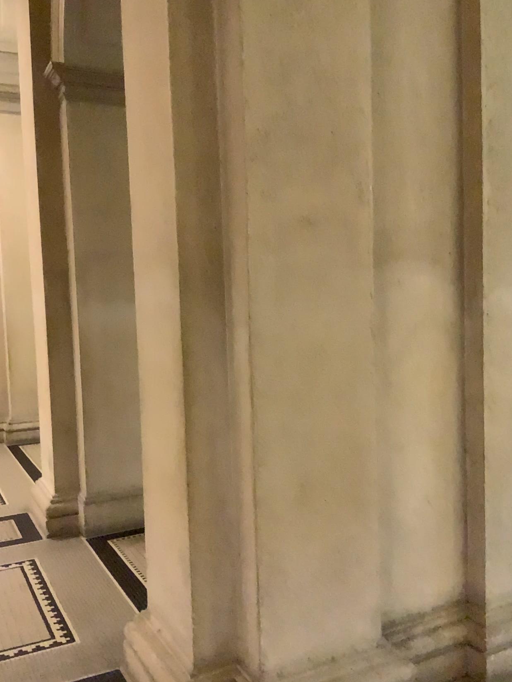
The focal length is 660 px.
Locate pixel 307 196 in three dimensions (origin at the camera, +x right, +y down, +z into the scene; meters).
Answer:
(0.18, -0.51, 2.33)

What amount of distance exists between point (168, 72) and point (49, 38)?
2565mm

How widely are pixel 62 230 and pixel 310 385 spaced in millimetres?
2796

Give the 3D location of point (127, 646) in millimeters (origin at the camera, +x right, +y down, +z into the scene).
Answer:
(-527, 1254, 2697)

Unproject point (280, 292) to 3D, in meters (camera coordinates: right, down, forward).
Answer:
(0.08, -0.17, 2.30)

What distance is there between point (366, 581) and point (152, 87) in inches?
78.1

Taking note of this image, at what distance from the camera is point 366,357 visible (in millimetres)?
2507

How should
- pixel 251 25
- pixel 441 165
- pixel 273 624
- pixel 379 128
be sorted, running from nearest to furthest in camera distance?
pixel 251 25 → pixel 273 624 → pixel 379 128 → pixel 441 165

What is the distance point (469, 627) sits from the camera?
2814mm

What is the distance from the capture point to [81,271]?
181 inches

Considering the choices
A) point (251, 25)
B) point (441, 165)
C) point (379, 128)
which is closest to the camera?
point (251, 25)

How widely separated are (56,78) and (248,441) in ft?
10.7

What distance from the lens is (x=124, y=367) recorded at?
476 cm

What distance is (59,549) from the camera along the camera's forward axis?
14.1 feet

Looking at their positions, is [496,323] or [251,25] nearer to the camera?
[251,25]

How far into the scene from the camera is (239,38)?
2.21 m

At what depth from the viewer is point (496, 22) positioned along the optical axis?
2762 mm

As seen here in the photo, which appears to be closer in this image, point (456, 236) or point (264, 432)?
point (264, 432)

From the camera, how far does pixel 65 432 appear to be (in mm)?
4722

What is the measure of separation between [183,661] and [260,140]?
6.30ft

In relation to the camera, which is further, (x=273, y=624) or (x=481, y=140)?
(x=481, y=140)

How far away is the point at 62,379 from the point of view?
4663mm

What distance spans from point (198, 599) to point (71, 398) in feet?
8.42
